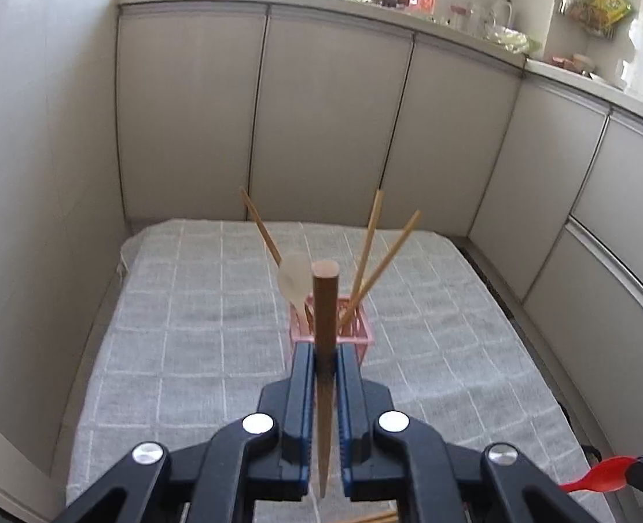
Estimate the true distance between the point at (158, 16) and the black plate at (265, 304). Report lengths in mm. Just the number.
Black plate not visible.

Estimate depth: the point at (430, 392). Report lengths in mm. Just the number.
383

